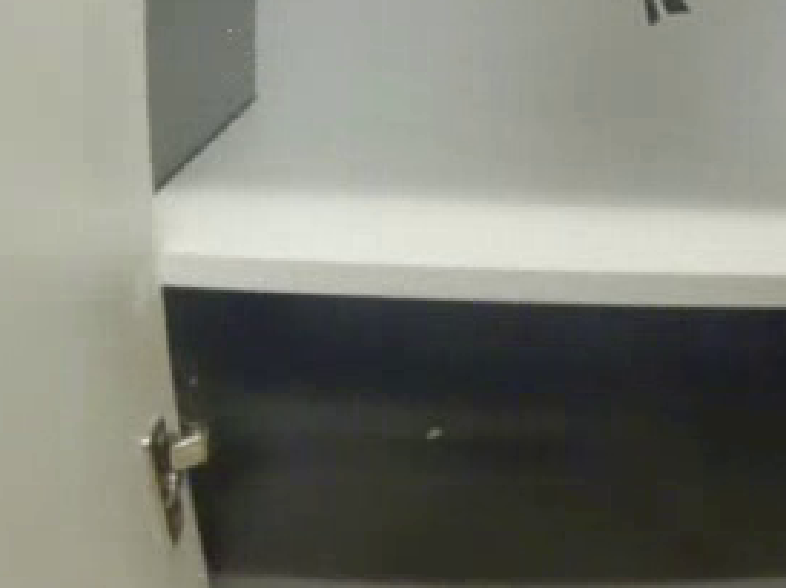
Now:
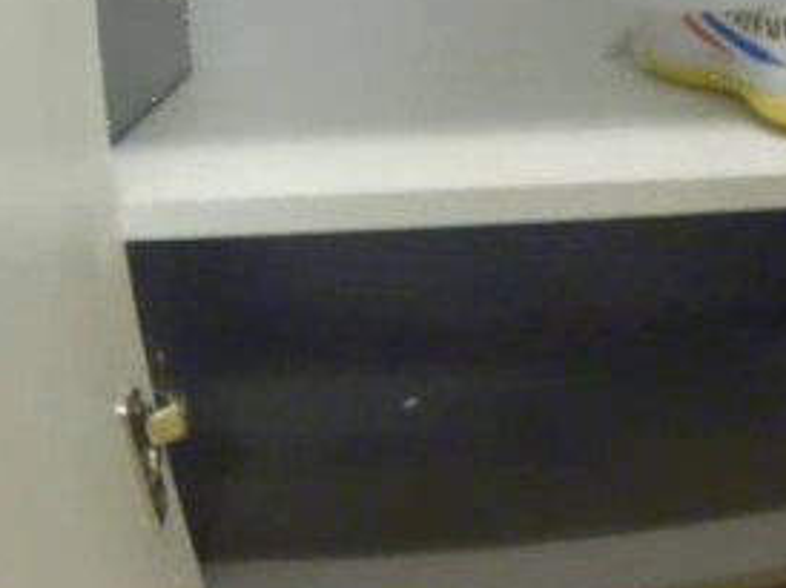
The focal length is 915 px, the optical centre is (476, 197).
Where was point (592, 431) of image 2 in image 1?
[601, 481]
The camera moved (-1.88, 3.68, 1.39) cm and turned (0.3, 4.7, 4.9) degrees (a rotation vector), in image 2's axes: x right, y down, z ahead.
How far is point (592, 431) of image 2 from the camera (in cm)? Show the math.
Match in image 1: (601, 481)
Lens distortion: too large to triangulate
Depth by eye ≈ 51.0 cm
